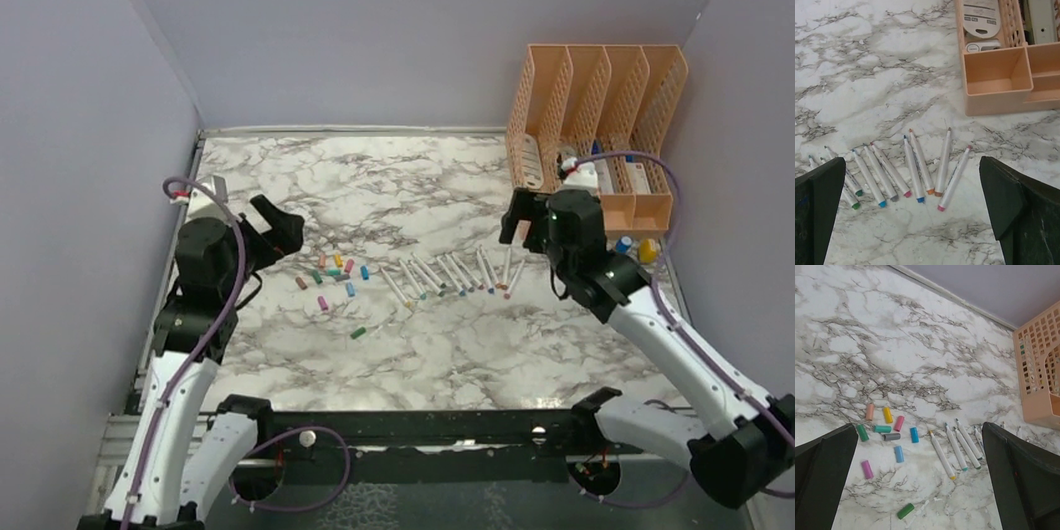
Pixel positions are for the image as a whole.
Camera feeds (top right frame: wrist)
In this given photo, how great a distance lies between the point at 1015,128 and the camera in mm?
365

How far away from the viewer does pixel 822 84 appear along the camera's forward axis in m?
0.437

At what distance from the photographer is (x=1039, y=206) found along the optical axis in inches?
3.10

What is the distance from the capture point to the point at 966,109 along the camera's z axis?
1.167 ft

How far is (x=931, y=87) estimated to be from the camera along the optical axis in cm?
40.3

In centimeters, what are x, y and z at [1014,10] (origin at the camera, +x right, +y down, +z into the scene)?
(12.7, -17.9, 33.1)

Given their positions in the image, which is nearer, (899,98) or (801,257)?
(801,257)

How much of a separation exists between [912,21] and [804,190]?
1.401 feet

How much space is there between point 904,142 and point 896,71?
0.138 meters

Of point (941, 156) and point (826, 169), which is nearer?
point (826, 169)

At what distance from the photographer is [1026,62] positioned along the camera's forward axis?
0.296 m

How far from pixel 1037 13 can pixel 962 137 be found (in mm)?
232

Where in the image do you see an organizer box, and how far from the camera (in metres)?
[999, 69], 0.351 metres

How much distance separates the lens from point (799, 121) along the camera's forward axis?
0.423 meters

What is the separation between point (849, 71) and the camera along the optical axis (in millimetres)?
435

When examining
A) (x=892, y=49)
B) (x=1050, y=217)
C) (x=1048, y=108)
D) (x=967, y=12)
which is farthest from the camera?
(x=892, y=49)

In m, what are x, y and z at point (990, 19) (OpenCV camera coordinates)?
(0.112, -0.200, 0.401)

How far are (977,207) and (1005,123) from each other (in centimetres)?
14.0
